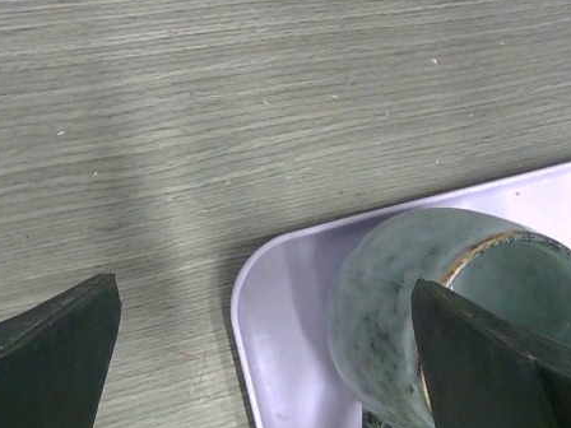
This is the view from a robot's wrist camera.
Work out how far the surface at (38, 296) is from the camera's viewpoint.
around 8.2 in
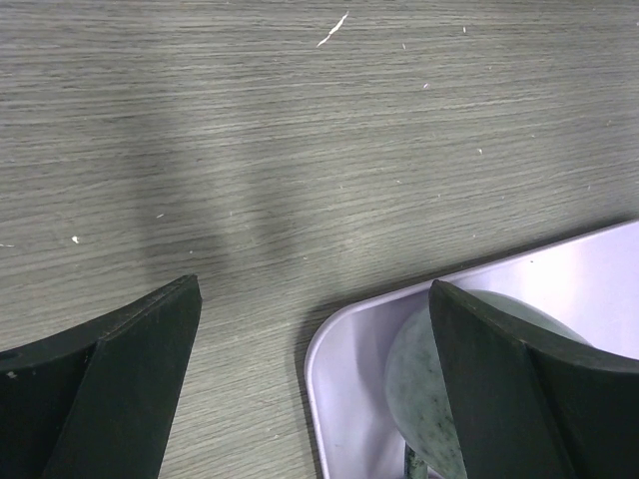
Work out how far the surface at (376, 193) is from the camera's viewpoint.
around 8.6 in
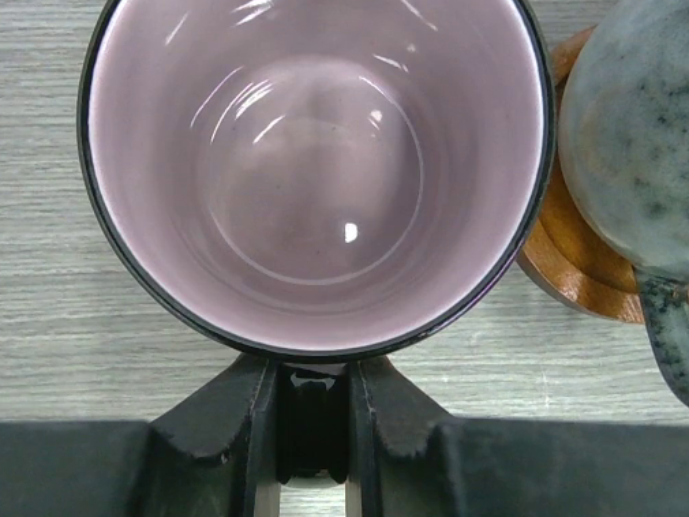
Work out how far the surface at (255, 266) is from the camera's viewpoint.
around 6.2 in
